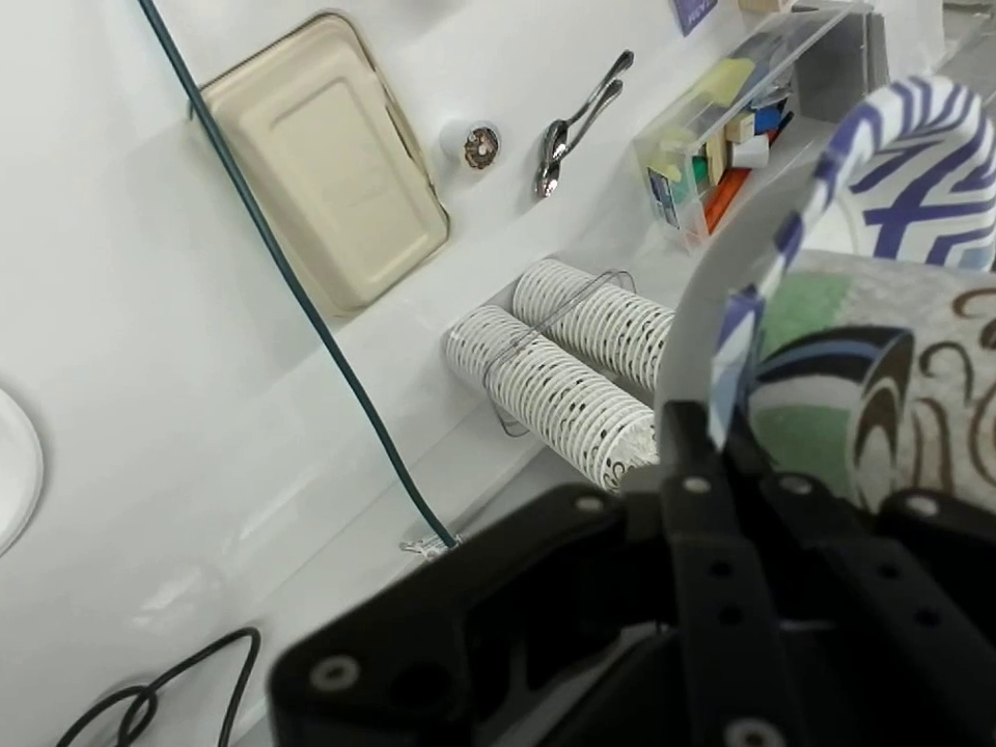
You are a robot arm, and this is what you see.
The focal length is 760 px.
If a hand at the photo's centre reaches for the cup @ <917, 181>, does it go right or left?

Right.

If a hand at the photo's centre retreats from the beige tray @ <336, 166>, does it go left or right?

Right.

With the camera turning leftward, would whatever is at the centre of the current view leave the shot earlier or later than the beige tray @ <336, 166>?

Earlier.

